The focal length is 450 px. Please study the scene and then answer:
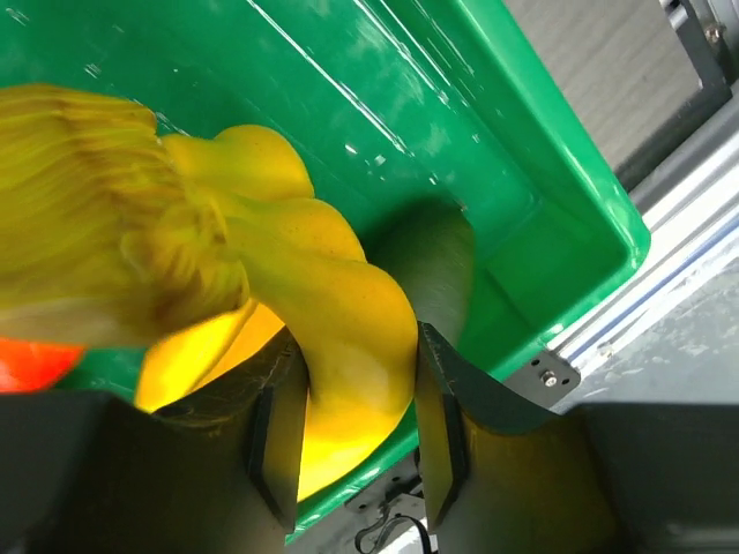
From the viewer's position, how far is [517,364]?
0.695 feet

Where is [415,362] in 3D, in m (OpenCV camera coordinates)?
(0.012, 0.024, 0.127)

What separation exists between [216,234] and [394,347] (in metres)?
0.054

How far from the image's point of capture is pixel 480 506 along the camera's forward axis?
0.209 ft

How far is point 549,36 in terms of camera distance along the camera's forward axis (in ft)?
0.634

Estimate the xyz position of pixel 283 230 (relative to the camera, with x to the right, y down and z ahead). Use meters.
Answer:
(-0.022, -0.012, 0.114)

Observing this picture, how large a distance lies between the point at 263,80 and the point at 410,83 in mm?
60

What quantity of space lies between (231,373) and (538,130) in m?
0.123

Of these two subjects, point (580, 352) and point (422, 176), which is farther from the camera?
point (580, 352)

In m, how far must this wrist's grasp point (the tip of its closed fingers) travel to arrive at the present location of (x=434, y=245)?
0.069

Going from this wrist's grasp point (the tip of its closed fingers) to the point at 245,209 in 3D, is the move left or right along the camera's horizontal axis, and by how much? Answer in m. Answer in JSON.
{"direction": "left", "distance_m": 0.028}

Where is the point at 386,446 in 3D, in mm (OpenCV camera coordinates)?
(8, 87, 233)

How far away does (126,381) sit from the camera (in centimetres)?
23.9

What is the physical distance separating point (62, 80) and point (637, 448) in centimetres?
20.1

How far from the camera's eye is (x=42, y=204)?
76 millimetres

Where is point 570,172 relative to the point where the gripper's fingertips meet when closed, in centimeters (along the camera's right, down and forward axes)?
(7.3, -5.5, 1.0)

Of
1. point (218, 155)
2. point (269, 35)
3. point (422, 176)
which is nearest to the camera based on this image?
point (218, 155)

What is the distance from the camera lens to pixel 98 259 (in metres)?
0.075

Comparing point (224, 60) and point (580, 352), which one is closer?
point (224, 60)

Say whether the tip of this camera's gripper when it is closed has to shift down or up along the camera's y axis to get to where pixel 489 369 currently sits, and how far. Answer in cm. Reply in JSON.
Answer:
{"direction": "down", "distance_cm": 2.6}

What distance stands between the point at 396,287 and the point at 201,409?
6.3 centimetres

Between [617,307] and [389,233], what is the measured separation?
185mm

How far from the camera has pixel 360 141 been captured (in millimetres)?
199

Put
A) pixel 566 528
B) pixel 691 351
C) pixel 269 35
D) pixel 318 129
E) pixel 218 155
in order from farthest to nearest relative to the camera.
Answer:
pixel 691 351 → pixel 318 129 → pixel 269 35 → pixel 218 155 → pixel 566 528

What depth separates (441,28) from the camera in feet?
0.490

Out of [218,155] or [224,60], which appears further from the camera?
[224,60]

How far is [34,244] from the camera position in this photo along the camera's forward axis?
0.073 meters
